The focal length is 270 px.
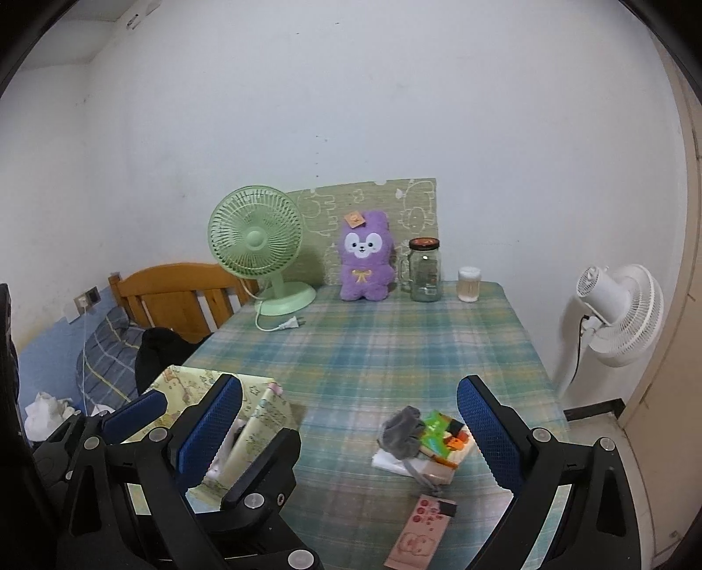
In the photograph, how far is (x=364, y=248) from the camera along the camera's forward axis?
63.2cm

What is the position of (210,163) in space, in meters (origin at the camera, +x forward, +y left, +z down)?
(0.680, 0.427, -0.430)

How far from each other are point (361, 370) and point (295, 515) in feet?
0.855

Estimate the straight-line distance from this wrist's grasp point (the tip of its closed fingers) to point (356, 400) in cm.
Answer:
27.7

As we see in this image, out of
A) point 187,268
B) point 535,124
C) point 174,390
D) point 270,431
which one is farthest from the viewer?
point 187,268

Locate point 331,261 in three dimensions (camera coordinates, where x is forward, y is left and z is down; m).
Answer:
(0.757, 0.050, -0.115)

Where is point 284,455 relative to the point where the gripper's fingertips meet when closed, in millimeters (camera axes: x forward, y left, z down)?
(-32, 28, 28)

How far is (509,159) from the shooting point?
522 millimetres

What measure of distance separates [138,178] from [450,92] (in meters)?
1.112

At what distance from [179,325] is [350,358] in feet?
2.950

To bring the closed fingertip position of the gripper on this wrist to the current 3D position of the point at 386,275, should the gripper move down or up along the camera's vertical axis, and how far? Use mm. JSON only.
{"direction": "up", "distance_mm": 100}

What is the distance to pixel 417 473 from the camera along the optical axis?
0.790 ft

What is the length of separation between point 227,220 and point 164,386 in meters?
0.362

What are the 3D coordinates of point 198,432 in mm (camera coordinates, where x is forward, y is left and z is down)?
(70, 48, 42)

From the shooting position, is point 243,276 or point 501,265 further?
point 501,265

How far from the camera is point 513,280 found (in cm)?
65.9

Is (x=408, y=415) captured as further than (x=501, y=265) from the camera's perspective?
No

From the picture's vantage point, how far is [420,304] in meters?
0.615

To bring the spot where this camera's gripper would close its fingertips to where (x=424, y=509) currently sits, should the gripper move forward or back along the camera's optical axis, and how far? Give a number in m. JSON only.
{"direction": "forward", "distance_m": 0.079}

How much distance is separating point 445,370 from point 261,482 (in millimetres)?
383

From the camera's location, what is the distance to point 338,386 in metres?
0.414

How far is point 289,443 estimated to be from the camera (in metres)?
0.104

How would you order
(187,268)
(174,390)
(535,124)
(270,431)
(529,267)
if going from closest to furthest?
(270,431) < (174,390) < (535,124) < (529,267) < (187,268)

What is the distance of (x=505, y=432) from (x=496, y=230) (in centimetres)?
67.8

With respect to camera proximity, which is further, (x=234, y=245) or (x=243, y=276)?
(x=243, y=276)

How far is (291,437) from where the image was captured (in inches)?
4.24

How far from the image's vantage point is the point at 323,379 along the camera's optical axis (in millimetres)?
434
